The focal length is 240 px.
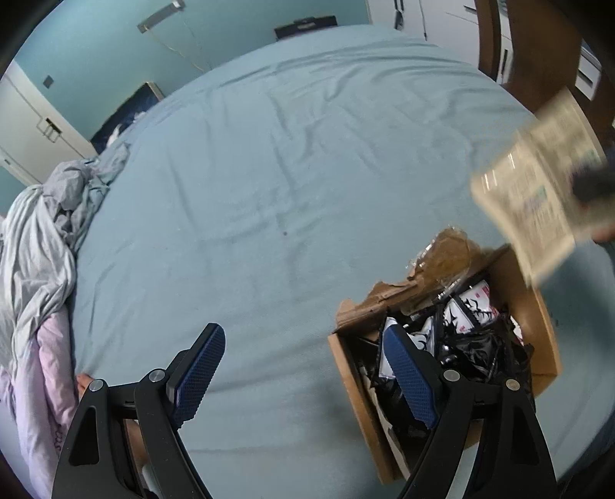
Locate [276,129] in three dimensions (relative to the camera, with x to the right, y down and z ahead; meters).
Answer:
(-0.050, -0.223, 0.355)

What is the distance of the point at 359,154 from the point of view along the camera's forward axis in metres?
0.295

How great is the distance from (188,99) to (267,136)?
1.522 ft

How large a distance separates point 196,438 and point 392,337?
273 millimetres

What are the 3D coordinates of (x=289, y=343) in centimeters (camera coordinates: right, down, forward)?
(-1.6, 8.3, 22.9)

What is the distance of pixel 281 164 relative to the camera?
319mm

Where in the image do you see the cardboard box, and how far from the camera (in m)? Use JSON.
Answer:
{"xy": [356, 395], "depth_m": 0.138}

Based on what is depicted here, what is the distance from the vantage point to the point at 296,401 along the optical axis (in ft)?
0.673

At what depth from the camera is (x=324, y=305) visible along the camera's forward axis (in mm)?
235

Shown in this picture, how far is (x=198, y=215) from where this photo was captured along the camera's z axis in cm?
32.2

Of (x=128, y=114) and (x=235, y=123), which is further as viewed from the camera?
(x=128, y=114)

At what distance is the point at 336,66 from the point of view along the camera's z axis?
40.9cm

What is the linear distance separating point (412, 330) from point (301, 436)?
0.504ft

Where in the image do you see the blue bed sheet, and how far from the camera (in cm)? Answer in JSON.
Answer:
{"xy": [269, 173], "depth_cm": 31.8}

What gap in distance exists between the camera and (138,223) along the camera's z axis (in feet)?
1.187

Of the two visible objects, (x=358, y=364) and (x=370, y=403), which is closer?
(x=370, y=403)

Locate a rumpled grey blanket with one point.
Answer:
(50, 230)

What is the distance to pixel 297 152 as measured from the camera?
1.053 ft

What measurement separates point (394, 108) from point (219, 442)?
21.43 inches

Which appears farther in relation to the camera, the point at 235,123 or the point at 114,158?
the point at 114,158
